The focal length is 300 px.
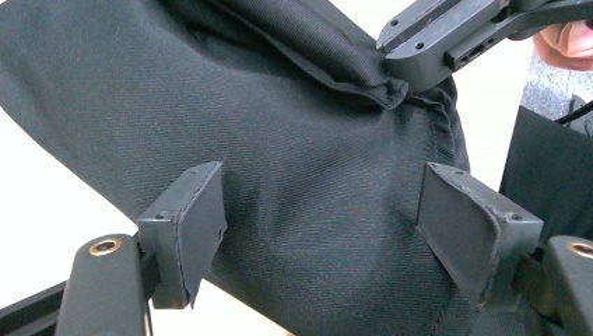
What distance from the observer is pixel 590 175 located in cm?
30.7

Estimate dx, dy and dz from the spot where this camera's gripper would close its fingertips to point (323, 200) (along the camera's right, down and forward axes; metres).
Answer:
(0.002, 0.006, 0.014)

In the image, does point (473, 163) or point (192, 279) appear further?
point (473, 163)

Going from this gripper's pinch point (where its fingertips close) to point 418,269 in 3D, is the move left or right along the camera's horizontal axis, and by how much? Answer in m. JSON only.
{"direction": "right", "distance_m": 0.033}

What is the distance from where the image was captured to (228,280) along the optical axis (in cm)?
11.6

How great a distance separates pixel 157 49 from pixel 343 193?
0.107 metres

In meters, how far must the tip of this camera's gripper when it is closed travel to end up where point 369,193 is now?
0.029

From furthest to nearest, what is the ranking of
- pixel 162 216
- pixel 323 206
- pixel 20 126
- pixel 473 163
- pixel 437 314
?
pixel 473 163 > pixel 20 126 > pixel 323 206 > pixel 437 314 > pixel 162 216

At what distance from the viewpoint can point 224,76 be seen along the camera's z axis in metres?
0.141

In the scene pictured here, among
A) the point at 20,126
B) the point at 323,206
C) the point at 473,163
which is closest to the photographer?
the point at 323,206

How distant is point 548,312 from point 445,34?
0.296 feet

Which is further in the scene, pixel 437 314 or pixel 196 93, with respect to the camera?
pixel 196 93

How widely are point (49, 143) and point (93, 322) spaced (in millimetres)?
132

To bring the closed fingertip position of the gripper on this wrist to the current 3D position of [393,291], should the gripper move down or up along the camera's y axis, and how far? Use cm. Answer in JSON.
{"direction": "down", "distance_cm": 3.6}

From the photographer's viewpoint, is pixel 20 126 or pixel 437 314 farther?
pixel 20 126

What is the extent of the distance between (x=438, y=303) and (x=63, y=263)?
6.05 inches

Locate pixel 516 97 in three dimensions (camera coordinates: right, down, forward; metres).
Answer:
(0.156, -0.050, 0.213)

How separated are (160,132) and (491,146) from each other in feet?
0.632

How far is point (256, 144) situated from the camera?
127mm

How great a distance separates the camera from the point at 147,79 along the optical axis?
0.437 ft

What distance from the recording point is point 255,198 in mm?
120

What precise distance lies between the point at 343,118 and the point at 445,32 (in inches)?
2.27

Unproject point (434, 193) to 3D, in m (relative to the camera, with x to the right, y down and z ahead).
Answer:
(0.043, 0.008, 0.094)

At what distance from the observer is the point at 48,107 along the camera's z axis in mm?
138

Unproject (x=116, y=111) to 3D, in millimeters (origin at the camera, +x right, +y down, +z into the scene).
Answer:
(-77, -24, 129)

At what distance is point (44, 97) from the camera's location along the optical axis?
13.8cm

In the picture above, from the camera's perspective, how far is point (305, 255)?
4.39 inches
